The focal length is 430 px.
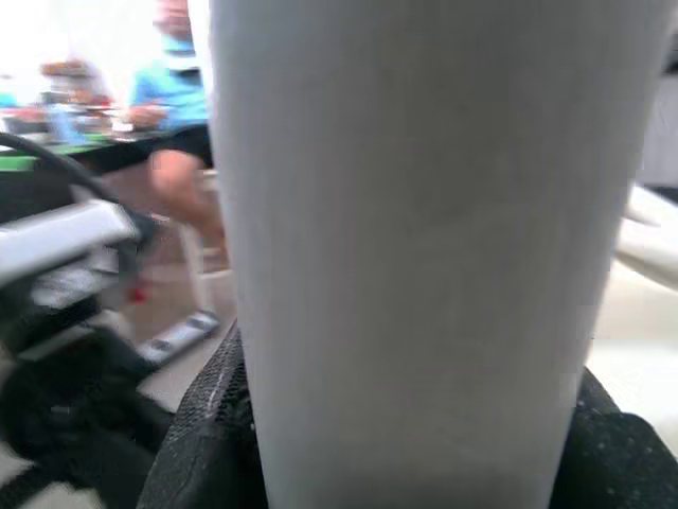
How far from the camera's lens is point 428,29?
0.137 ft

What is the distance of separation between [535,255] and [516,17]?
26 mm

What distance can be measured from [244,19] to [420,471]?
0.192 ft

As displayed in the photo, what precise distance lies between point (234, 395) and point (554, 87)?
0.058 metres

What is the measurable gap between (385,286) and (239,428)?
3.0 cm

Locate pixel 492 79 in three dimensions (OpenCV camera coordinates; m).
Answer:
(0.016, -0.017, 0.044)

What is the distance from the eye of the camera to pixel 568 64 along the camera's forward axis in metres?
0.044

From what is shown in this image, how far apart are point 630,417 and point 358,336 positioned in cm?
4.4

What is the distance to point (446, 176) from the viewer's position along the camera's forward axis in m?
0.047

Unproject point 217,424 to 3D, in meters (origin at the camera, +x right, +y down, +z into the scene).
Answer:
(-0.017, 0.025, 0.060)

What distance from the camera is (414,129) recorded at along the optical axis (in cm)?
4.5

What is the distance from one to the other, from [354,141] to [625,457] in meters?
0.055

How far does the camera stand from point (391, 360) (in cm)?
5.5

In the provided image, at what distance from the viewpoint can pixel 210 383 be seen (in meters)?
0.065

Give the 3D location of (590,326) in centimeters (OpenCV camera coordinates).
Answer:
(3.6, 1.1, 6.0)

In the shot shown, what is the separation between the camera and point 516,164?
4.7cm

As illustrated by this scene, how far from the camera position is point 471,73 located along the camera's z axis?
4.3 cm

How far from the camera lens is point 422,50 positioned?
43mm
